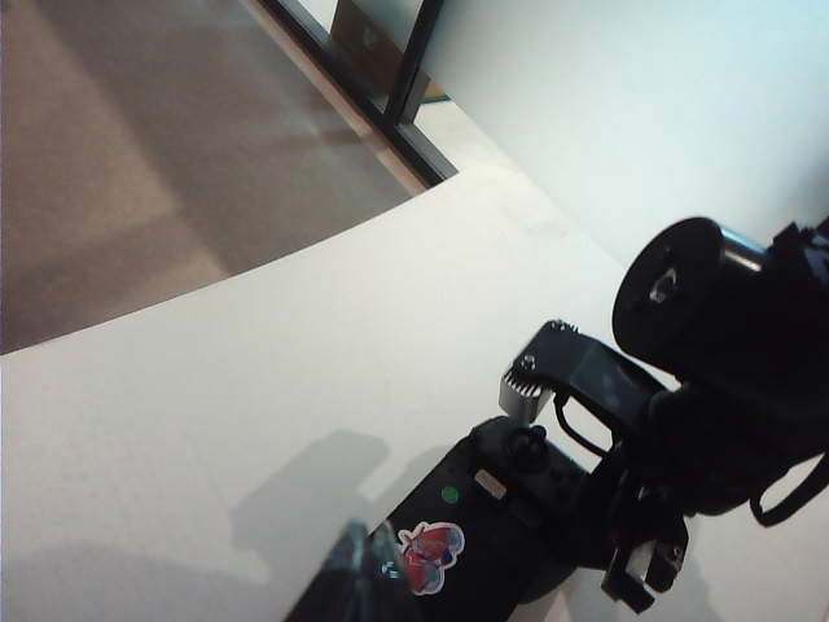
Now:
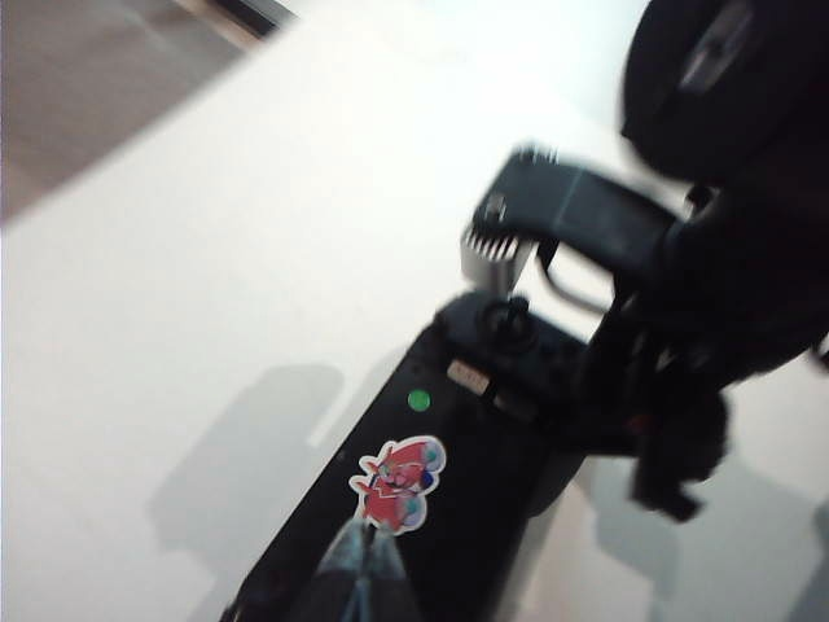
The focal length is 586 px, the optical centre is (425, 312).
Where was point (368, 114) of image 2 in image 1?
[468, 272]
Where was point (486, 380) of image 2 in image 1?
[504, 488]
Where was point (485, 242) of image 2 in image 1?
[519, 383]
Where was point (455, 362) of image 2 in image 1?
[482, 470]
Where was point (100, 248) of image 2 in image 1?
[263, 325]
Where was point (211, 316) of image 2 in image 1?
[320, 390]
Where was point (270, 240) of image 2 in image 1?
[374, 347]
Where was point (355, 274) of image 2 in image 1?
[427, 386]
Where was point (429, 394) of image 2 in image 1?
[458, 491]
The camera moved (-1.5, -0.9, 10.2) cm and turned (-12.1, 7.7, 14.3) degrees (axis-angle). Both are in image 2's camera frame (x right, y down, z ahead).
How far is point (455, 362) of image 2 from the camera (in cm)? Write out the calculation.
Match in image 1: (482, 470)
Lens distortion: small
Without the rotation = (482, 470) rotated by (12.1, -7.7, -14.3) degrees = (424, 335)
Disparity in x = 424 - 455 = -31 px
Pixels from centre = 424 - 425 = -1 px
Depth = (focal length * move right - pixels from centre * move ahead) / disparity = (586 * (-1.5) - (-1) * 10.2) / (-31) = (-879 - (-10.2)) / (-31) = -868.8 / (-31) = 28.0 cm
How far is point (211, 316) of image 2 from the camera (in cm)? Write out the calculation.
Match in image 1: (320, 390)
Lens distortion: small
Without the rotation = (320, 390) rotated by (12.1, -7.7, -14.3) degrees = (246, 301)
Disparity in x = 246 - 211 = 35 px
Pixels from centre = 246 - 425 = -179 px
Depth = (focal length * move right - pixels from centre * move ahead) / disparity = (586 * (-1.5) - (-179) * 10.2) / 35 = (-879 - (-1825.8)) / 35 = 946.8 / 35 = 27.1 cm
